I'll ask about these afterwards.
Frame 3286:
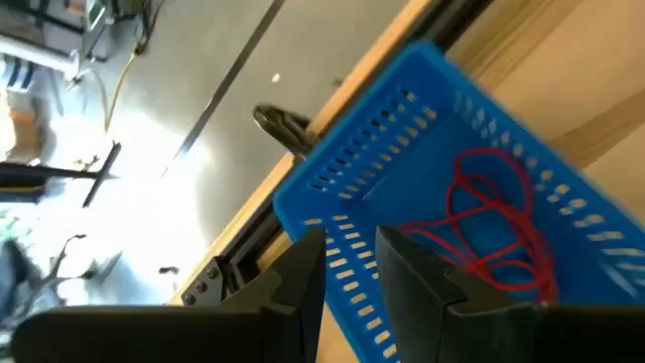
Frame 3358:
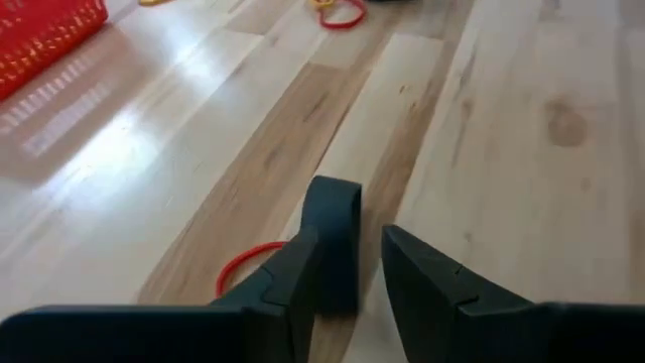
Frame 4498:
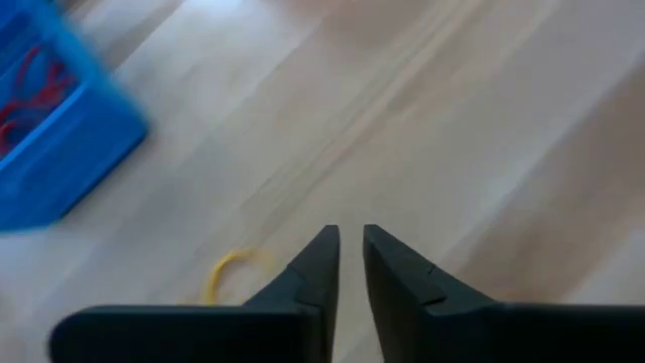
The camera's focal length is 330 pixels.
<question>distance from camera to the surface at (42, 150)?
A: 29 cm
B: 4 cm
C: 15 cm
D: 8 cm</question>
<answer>C</answer>
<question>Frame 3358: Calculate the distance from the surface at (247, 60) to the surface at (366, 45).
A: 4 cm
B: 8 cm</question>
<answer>B</answer>
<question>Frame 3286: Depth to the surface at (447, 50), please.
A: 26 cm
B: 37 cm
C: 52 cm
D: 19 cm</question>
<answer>D</answer>
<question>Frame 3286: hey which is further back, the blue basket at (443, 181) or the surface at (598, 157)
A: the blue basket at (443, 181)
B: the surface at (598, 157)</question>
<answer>A</answer>
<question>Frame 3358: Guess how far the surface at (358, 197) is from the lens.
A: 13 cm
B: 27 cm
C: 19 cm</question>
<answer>A</answer>
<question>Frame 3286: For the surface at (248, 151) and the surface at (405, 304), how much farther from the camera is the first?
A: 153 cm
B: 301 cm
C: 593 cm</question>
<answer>A</answer>
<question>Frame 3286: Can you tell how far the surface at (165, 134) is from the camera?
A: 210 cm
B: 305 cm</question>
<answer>A</answer>
